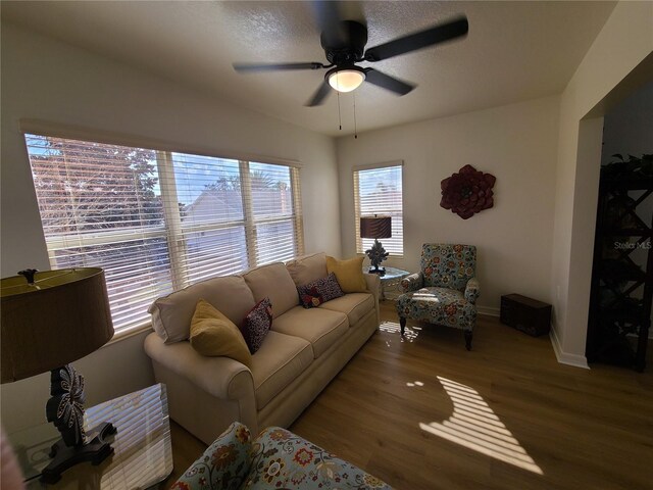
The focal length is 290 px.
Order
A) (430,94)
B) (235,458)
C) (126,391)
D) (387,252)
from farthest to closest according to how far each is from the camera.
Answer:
(387,252) → (430,94) → (126,391) → (235,458)

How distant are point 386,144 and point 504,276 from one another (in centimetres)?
223

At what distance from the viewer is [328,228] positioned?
4312mm

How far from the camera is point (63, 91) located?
5.82 feet

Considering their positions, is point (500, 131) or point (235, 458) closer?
point (235, 458)

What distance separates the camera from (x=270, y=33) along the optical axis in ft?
5.77

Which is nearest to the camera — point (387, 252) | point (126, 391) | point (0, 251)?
point (0, 251)

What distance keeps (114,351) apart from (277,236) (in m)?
1.92

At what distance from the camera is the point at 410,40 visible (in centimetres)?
153

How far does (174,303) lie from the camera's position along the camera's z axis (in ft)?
6.40

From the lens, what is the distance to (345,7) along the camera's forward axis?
1562mm

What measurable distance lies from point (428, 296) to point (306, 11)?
2.59m

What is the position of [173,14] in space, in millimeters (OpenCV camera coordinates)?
(-816, -1230, 1560)

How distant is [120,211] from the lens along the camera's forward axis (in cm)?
206

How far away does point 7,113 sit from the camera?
1585mm

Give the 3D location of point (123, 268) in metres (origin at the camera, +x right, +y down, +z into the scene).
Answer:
(-1.45, 0.17, 2.09)

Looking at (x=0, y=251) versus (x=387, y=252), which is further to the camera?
(x=387, y=252)

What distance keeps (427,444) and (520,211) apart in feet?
8.74

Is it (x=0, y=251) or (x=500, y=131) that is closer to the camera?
(x=0, y=251)

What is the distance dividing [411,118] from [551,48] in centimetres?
164

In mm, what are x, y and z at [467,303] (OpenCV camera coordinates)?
(1359, 564, 2805)

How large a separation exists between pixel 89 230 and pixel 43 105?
0.75 m

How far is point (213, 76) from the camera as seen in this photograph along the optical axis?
224cm
